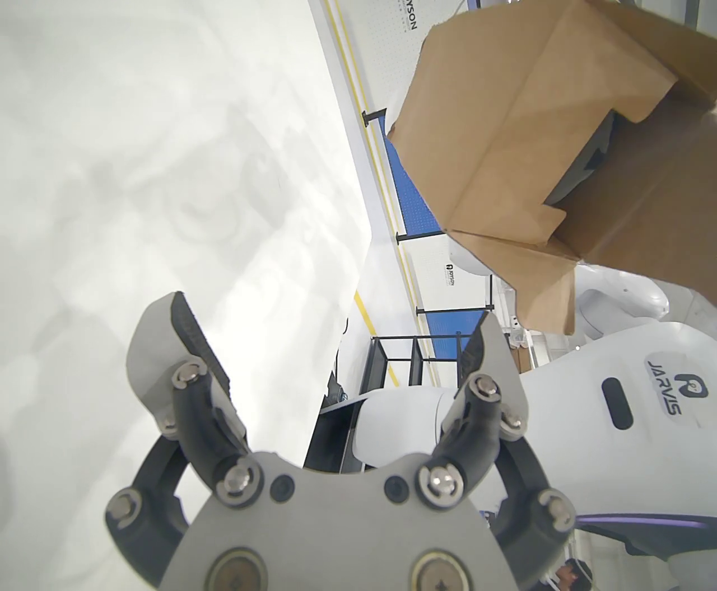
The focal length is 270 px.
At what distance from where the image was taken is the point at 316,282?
447 mm

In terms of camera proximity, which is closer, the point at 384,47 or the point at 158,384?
the point at 158,384

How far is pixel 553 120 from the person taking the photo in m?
0.083

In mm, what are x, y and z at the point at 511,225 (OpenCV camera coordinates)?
(68, -30, 105)

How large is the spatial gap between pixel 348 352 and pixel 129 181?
5.983 ft

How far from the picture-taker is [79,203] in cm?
15.8

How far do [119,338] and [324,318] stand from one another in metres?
0.316

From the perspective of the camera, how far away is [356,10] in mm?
2140

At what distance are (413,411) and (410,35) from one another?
9.846 feet

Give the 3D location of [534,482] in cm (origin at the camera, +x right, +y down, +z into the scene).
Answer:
(5.1, 4.9, 6.8)

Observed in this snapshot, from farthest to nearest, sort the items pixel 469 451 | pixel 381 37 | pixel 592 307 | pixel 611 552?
pixel 611 552
pixel 381 37
pixel 592 307
pixel 469 451

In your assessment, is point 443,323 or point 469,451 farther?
point 443,323

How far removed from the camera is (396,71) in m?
2.371

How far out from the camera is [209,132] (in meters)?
0.256

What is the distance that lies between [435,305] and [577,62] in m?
4.179

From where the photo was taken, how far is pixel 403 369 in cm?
300.1

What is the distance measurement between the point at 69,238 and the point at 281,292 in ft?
0.727

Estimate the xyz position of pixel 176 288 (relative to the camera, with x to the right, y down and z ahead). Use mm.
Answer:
(-137, -9, 217)

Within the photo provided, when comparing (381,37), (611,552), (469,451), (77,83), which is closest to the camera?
(469,451)

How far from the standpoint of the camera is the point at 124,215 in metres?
0.183

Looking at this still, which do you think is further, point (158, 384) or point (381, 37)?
point (381, 37)

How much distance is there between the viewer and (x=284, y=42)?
1.255 ft

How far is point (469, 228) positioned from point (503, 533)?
0.100 m
